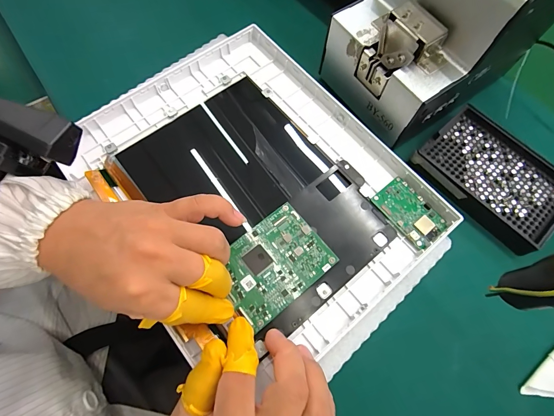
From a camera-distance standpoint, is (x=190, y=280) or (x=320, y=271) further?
(x=320, y=271)

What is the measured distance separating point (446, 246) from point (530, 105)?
0.219 metres

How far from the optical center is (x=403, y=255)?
0.902 feet

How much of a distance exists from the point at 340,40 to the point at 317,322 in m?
0.264

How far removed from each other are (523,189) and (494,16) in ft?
0.547

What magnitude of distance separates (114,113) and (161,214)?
6.95 inches

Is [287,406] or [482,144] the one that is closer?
[287,406]

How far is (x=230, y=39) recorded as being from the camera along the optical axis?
13.61 inches

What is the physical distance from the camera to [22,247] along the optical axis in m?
0.193

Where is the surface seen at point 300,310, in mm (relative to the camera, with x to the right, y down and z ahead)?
(19, 84, 251)

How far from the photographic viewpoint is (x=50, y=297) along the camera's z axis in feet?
1.357

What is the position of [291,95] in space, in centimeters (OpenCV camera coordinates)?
(1.6, -12.3, 33.6)

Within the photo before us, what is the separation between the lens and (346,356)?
0.246 meters

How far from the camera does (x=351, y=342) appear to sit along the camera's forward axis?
25.1cm

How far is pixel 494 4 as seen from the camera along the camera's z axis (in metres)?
0.222

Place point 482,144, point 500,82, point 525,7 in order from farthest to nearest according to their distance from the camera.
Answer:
point 500,82
point 482,144
point 525,7

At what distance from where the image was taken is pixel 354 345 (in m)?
0.250

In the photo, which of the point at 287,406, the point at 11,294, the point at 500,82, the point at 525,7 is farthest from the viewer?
the point at 11,294

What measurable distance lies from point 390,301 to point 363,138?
15.9 centimetres

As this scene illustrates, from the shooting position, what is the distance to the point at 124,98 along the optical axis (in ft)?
1.023

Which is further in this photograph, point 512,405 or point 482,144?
point 482,144

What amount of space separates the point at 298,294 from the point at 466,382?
0.156 m

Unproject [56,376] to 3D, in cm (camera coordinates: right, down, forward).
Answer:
(-19.7, 15.0, 27.3)
